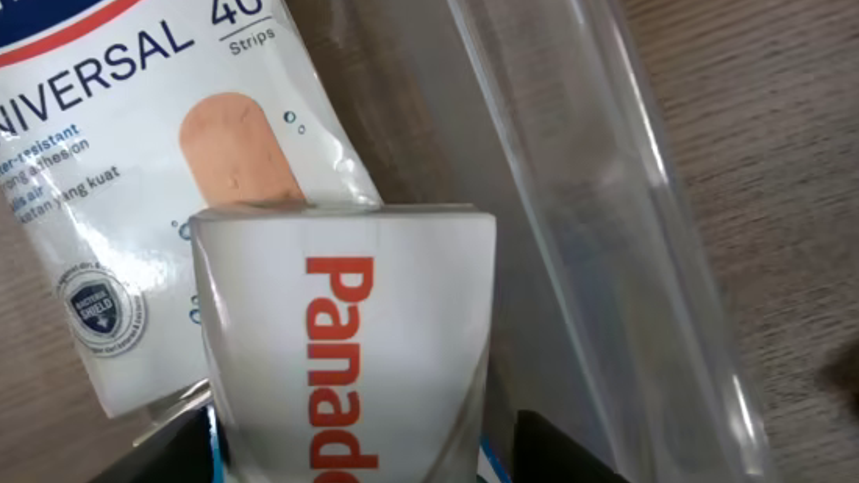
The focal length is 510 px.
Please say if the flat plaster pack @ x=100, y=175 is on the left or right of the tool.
Left
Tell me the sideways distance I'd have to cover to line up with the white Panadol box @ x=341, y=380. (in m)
0.003 m to the left
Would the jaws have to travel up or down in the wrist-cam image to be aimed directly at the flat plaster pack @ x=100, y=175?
Up
